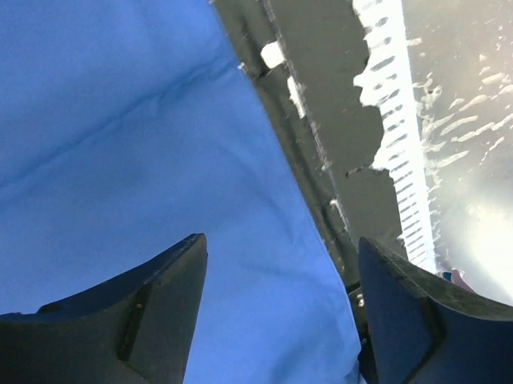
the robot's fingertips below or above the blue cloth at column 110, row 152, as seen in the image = below
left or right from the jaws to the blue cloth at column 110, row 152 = left
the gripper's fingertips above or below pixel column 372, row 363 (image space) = above
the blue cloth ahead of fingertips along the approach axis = 4.4 centimeters
